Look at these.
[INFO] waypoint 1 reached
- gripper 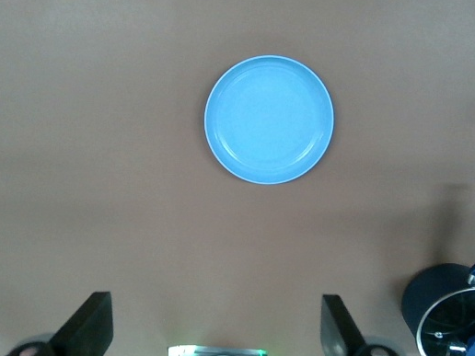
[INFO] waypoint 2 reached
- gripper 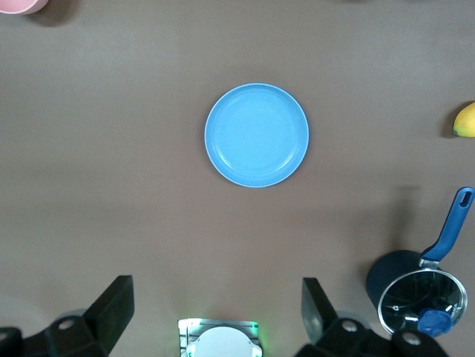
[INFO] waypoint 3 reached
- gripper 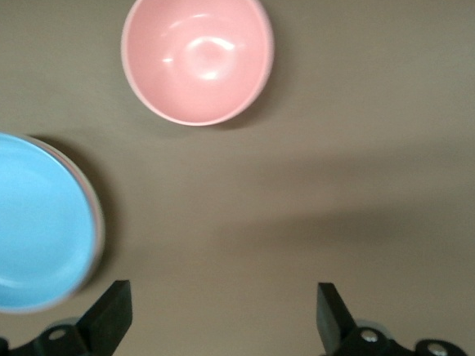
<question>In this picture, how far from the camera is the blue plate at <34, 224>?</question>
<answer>~37.5 cm</answer>
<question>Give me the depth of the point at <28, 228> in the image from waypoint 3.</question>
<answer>~37.6 cm</answer>
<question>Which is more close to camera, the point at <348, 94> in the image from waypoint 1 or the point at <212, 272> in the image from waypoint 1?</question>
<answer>the point at <348, 94> in the image from waypoint 1</answer>
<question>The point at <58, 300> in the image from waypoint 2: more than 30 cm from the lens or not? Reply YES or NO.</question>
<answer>YES</answer>
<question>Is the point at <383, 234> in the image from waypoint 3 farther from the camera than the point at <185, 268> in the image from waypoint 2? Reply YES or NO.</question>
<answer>NO</answer>
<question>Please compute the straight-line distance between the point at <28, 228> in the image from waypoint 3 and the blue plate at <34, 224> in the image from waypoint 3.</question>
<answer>~0.8 cm</answer>
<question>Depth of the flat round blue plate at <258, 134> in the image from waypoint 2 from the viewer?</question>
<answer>~55.6 cm</answer>
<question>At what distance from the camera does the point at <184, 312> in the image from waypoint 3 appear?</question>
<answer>~38.1 cm</answer>
